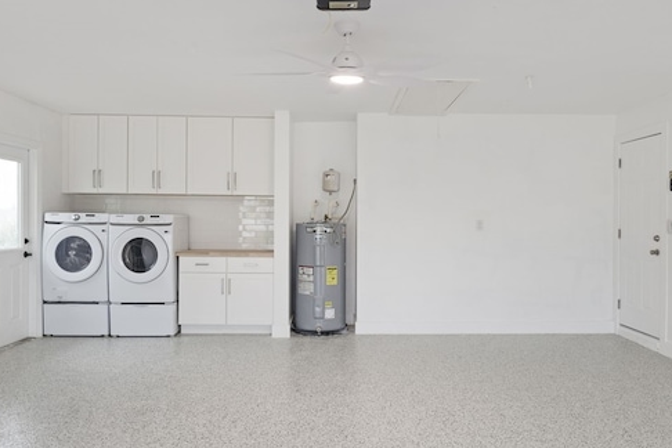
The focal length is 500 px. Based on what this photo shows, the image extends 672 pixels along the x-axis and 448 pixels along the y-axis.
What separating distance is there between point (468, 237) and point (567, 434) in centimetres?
272

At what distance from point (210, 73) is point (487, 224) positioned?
318 centimetres

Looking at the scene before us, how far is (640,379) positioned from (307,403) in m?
2.54

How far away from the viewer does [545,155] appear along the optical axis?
5.27m

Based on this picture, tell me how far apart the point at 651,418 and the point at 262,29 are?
3324 millimetres

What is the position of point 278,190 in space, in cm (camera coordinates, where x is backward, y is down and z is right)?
(-519, -35, -60)

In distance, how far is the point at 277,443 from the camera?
2.70 meters

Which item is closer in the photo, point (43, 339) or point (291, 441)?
point (291, 441)

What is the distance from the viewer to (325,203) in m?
5.78

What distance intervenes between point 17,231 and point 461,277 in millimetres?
4499

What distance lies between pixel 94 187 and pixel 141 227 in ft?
2.87

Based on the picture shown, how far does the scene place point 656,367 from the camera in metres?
4.04

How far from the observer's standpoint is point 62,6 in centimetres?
263

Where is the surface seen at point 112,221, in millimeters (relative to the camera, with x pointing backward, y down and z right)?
(-5111, -21, -2273)

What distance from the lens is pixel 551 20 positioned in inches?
108

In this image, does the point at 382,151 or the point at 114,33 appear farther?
the point at 382,151

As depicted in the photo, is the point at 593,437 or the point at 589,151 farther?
the point at 589,151

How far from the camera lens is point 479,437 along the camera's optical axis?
2.75 metres

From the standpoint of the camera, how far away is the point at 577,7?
8.46 feet

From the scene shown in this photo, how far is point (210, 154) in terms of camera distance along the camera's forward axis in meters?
5.51

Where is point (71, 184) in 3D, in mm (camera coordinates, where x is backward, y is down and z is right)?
(-5505, -432, -2898)
